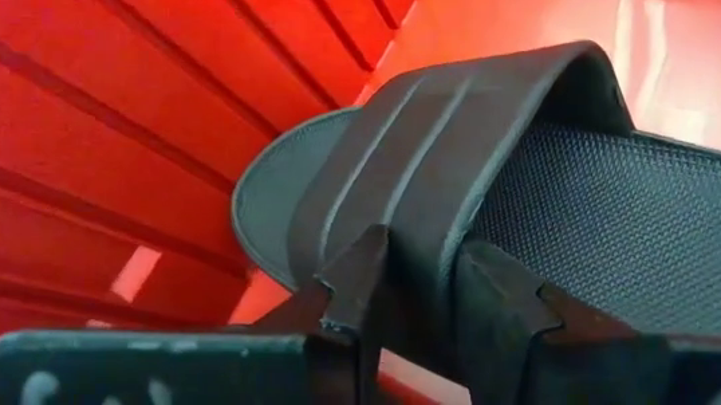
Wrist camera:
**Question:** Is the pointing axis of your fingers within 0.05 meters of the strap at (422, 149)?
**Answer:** Yes.

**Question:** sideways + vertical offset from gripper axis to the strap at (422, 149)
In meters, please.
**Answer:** Right 0.002 meters; up 0.021 meters.

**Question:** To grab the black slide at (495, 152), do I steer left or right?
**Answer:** Right.

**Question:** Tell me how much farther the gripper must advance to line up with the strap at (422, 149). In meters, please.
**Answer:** 0.012 meters.

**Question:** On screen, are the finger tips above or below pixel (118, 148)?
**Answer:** Below.

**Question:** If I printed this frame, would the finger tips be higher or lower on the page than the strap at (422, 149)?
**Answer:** Lower.

